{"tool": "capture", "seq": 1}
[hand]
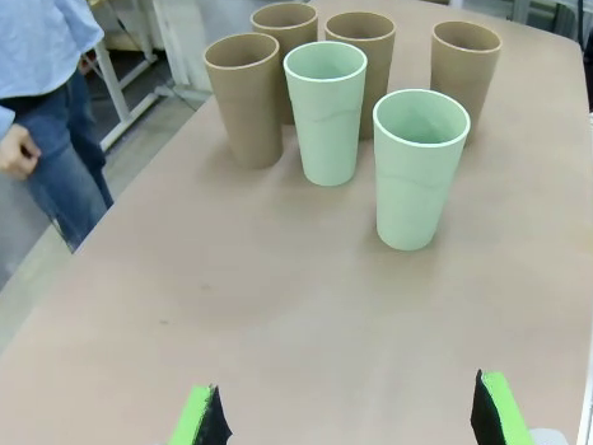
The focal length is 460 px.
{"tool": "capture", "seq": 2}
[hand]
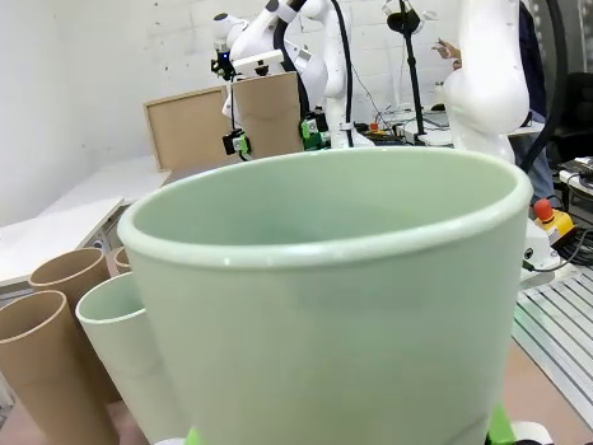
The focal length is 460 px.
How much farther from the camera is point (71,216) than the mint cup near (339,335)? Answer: Point (71,216) is 52.4 inches farther back.
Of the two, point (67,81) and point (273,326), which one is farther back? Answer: Point (67,81), I'd say.
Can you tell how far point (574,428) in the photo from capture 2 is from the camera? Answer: The depth is 12.4 inches.
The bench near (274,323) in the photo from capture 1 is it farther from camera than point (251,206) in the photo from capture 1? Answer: no
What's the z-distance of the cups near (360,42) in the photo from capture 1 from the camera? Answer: The depth is 19.8 inches.
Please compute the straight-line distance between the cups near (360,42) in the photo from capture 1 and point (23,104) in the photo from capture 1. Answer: I'd say 28.6 inches.
